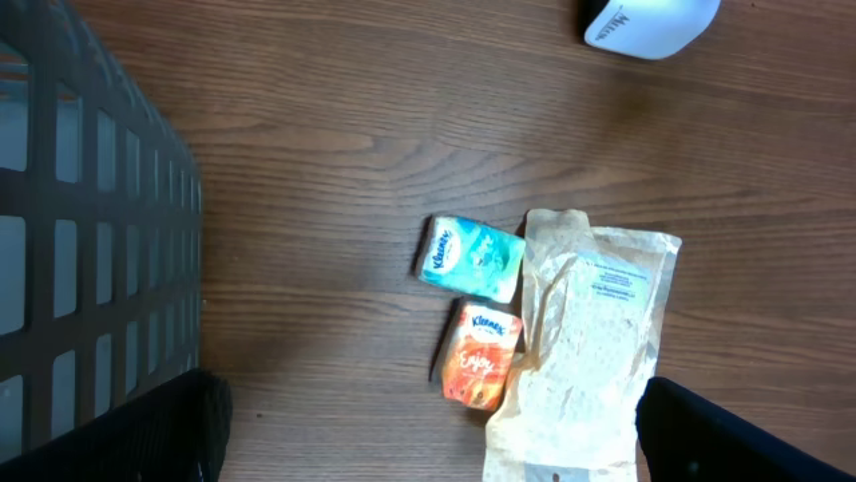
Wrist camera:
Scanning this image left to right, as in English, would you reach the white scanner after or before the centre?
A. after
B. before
A
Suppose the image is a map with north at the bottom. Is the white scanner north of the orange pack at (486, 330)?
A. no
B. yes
A
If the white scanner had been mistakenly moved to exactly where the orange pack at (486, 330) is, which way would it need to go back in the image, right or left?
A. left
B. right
B
